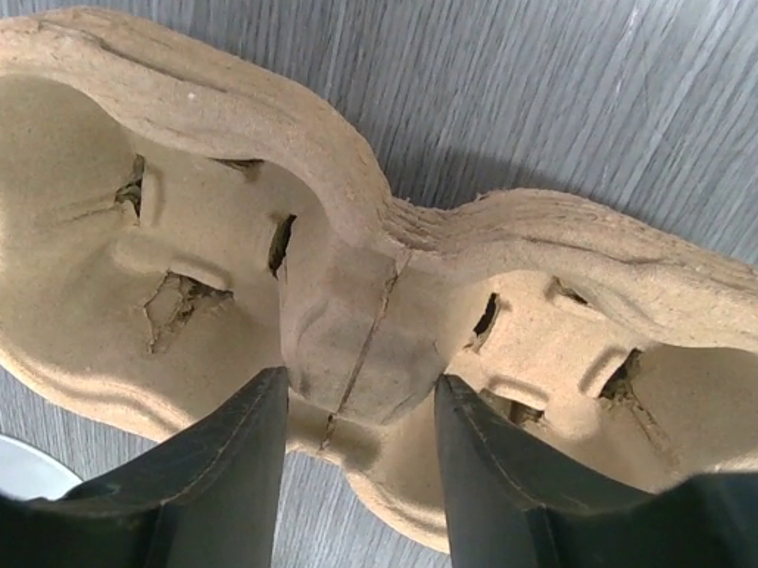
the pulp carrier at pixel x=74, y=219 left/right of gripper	left
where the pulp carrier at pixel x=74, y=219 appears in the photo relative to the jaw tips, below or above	above
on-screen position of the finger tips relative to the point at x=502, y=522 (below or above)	above
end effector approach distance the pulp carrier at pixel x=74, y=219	3.1 cm
